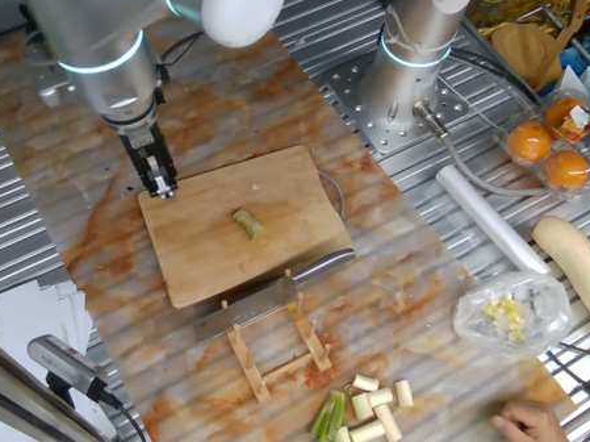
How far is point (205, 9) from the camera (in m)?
0.576
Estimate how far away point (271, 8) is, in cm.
60.4
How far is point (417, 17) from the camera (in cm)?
99.4
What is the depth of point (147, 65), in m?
0.693
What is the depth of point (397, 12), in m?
1.024
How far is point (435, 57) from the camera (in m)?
1.069
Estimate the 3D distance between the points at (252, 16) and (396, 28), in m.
0.524
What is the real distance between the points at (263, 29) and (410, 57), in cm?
52.6
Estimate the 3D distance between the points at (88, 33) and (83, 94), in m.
0.103
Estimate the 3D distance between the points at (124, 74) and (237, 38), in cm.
14.7
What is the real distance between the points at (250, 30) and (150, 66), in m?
0.155
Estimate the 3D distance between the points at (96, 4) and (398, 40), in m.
0.618
